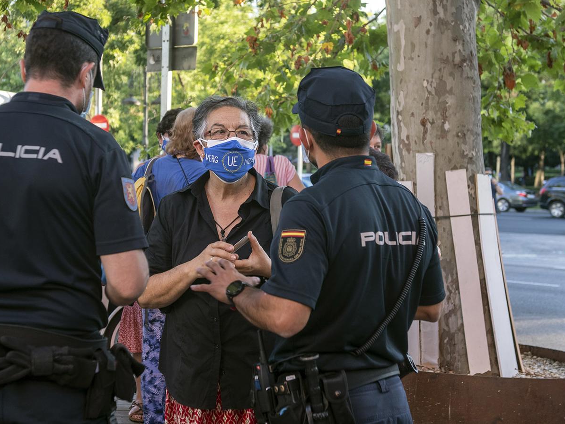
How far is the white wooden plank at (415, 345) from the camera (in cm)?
596.9
